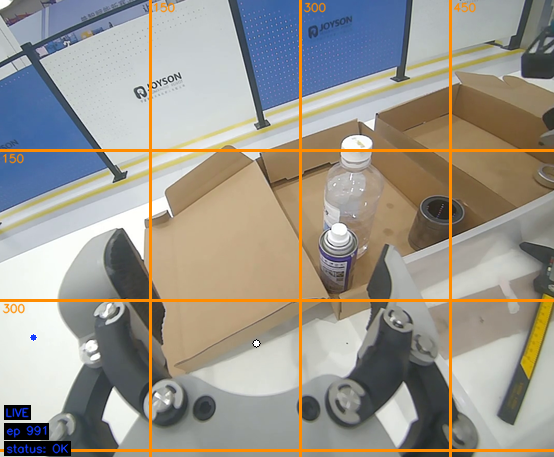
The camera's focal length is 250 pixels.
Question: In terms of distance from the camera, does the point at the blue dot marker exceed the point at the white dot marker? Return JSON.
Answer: {"result": true}

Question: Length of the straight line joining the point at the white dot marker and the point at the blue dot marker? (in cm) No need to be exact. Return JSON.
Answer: {"result_cm": 41}

